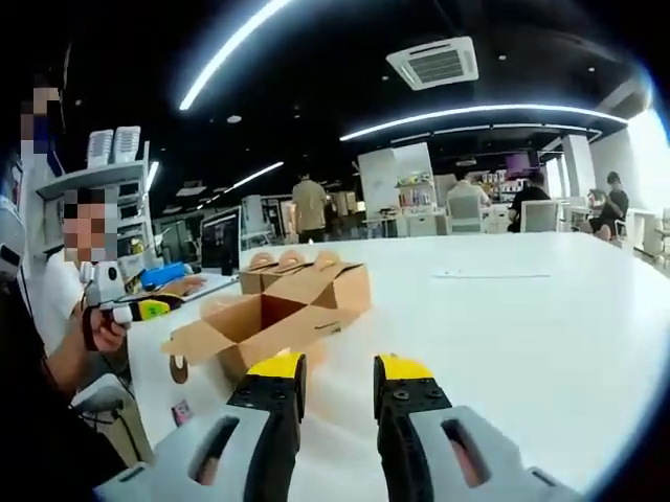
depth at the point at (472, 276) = 432 mm
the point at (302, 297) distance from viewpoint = 256 mm
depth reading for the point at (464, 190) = 2279 mm
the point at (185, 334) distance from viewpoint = 182 mm
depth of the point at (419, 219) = 3092 mm
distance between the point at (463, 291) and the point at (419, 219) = 2928 mm
